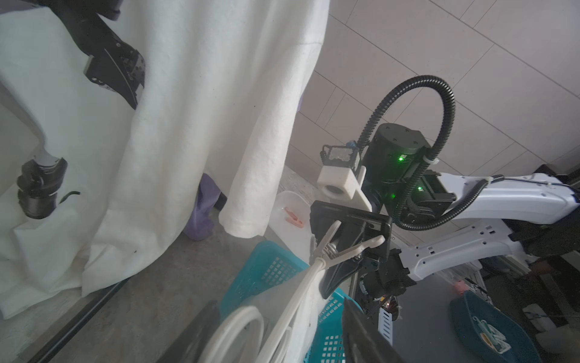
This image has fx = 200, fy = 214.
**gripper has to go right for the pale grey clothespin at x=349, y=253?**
yes

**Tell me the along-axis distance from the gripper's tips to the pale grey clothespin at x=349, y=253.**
3.8 inches

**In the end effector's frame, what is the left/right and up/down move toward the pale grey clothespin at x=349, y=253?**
right 2.8 inches, down 2.4 inches

